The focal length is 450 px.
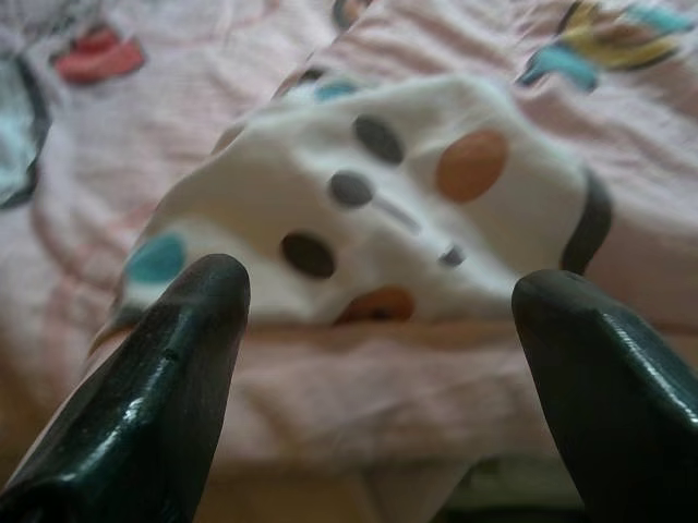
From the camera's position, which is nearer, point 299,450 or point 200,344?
point 200,344

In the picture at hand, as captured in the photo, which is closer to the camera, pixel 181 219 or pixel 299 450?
pixel 299 450

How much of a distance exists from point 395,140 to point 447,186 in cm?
3.0

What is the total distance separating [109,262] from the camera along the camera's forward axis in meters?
0.21

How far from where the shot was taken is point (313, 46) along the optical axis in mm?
331

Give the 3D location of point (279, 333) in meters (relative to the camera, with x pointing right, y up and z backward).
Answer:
(-0.026, -0.027, -0.163)

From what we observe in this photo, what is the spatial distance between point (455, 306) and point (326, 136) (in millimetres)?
86

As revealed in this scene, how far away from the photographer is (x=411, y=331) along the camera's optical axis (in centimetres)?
16.4

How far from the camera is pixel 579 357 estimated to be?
7.5 cm

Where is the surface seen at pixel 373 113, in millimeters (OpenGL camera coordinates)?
(10, 64, -191)

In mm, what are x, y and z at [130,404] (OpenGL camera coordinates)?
(-28, -18, -56)

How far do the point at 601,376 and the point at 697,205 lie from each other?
169mm

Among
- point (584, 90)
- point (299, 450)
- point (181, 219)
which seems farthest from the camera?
point (584, 90)

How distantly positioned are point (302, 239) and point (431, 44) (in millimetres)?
174

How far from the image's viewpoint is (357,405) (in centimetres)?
15.6

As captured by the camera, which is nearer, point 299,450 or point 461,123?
point 299,450

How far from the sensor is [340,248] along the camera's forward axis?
0.16 metres

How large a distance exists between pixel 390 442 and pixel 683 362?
0.362 ft

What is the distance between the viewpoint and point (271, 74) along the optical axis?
30.5 centimetres

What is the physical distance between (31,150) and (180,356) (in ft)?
0.90

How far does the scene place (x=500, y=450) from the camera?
16.1 centimetres

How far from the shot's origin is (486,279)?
16.6 cm

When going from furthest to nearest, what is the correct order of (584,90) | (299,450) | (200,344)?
(584,90) → (299,450) → (200,344)
